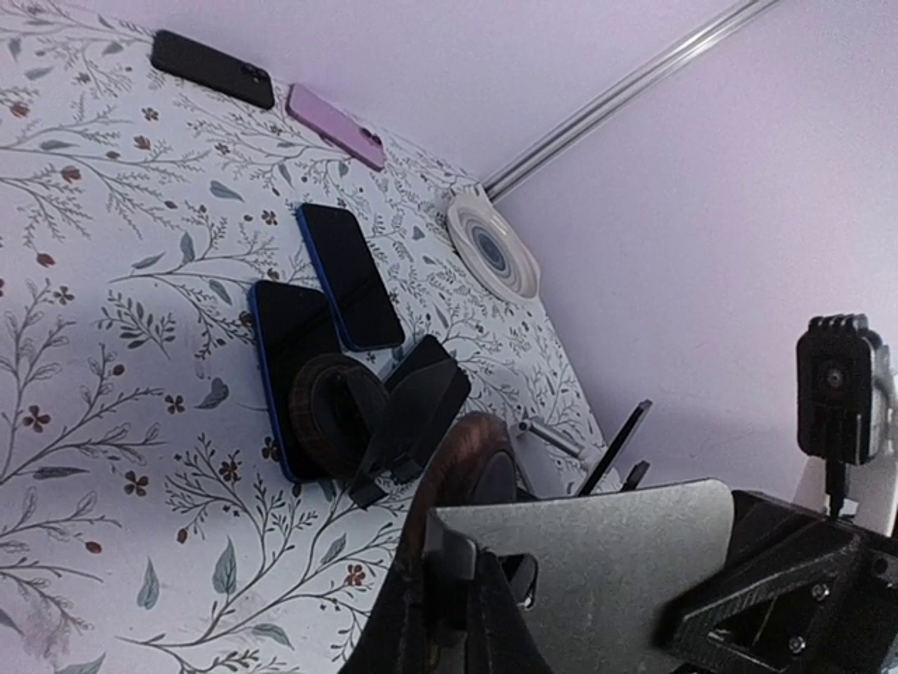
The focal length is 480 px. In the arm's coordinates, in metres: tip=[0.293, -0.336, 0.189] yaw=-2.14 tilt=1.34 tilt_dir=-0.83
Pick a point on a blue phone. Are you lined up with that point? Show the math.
Blue phone: at (348, 274)
Spot straight below the gripper: (171, 611)
Error right in the picture ≈ 0.055 m
Error up in the picture ≈ 0.292 m
Picture right, in the arm's axes = (cos(yaw), sin(yaw)) = (cos(-2.14), sin(-2.14)) = (-0.539, -0.842)
Picture up, in the arm's axes = (-sin(yaw), cos(yaw)) = (0.842, -0.539)
Move = error right * picture right + error up * picture up = 0.055 * (-0.539, -0.842) + 0.292 * (0.842, -0.539) = (0.216, -0.204) m
New position = tip + move = (0.293, -0.336) + (0.216, -0.204) = (0.509, -0.540) m
Distance to move = sqrt(0.216^2 + (-0.204)^2) = 0.297 m
Lined up (within 0.02 m)? 0.297 >= 0.02, so no
